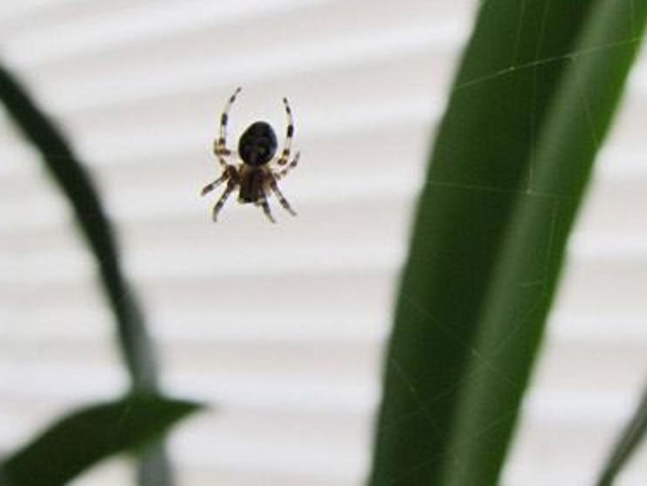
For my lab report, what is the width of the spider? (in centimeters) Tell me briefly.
For the spider, the width is 0.9 cm.

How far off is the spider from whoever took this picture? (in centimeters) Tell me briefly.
The camera is separated from the spider by 17.1 cm.

